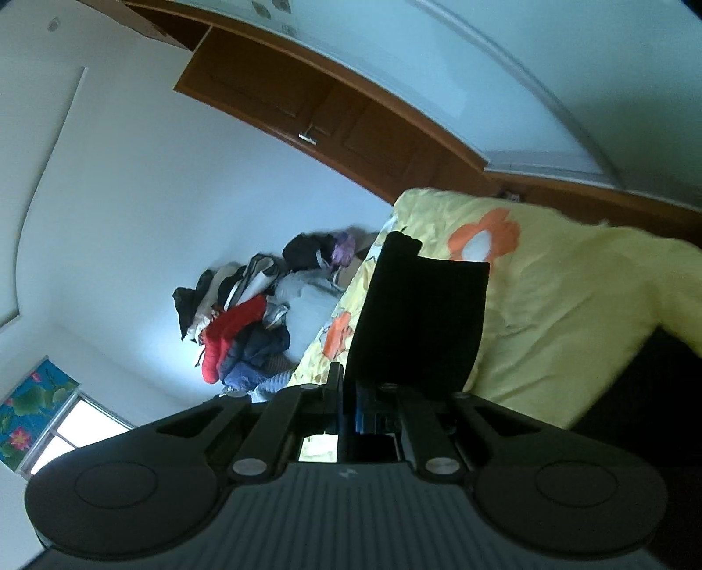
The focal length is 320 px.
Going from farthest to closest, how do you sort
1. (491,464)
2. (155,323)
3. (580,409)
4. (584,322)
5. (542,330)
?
(155,323) > (542,330) > (584,322) > (580,409) > (491,464)

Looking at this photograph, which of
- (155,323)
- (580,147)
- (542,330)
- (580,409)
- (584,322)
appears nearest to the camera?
(580,409)

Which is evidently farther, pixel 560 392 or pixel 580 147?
pixel 580 147

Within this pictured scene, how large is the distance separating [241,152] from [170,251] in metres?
0.982

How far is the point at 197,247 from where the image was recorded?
240.8 cm

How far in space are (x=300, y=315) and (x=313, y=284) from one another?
21.0 centimetres

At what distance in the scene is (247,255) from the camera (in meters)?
2.458

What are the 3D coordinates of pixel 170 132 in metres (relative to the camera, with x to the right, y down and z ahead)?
(-1.400, -1.262, 2.089)

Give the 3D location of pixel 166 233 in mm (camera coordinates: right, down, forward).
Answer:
(-1473, -484, 2347)

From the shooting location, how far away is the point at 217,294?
216.4 cm

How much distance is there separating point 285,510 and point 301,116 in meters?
2.462

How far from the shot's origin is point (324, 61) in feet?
3.507

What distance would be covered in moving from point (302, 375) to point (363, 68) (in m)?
1.067

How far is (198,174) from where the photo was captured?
7.288 feet

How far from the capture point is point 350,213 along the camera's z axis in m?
2.400

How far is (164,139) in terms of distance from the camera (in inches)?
82.57

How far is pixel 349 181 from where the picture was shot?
2.295 metres

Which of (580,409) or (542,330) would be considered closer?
(580,409)

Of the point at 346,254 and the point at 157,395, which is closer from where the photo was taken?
the point at 346,254

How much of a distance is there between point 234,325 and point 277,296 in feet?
1.228

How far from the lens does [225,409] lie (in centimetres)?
7.9

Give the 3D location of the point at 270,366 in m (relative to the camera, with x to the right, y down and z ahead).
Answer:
(-0.468, 0.437, 1.893)

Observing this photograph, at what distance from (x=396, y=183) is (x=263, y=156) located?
1.002 m
